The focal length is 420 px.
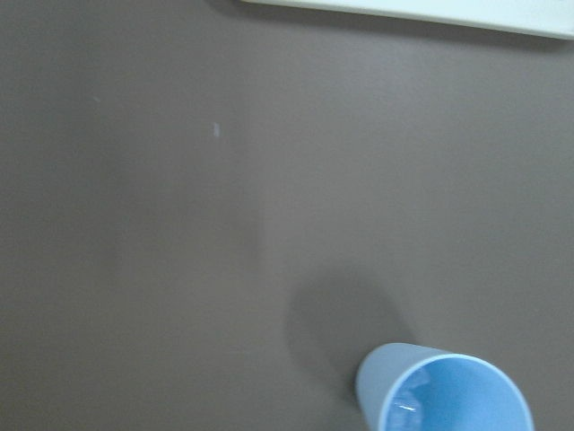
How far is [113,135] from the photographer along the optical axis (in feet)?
0.92

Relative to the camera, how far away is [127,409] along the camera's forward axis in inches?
10.44

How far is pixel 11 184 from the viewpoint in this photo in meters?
0.27

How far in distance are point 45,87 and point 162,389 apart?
0.21 metres

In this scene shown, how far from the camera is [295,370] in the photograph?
27.7 centimetres

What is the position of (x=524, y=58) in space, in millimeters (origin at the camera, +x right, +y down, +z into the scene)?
(178, -120, 313)

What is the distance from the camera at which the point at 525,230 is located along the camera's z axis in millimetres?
301

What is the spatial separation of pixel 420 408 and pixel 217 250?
0.17m

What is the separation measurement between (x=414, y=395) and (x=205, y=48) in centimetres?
27.7

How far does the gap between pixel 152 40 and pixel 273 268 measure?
178mm

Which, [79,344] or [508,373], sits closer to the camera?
[79,344]

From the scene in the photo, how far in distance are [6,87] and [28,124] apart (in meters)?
0.03

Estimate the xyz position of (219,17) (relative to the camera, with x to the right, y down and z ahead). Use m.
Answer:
(-0.048, -0.141, 0.294)

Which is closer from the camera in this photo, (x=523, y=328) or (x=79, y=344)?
(x=79, y=344)

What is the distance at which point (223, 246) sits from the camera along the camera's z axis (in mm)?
280

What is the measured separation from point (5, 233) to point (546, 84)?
0.40 meters

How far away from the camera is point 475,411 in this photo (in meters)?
0.24

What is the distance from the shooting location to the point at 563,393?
292 millimetres

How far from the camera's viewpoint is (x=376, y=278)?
0.29 meters

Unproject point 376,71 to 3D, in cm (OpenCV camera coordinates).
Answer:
(6.4, -10.6, 30.1)
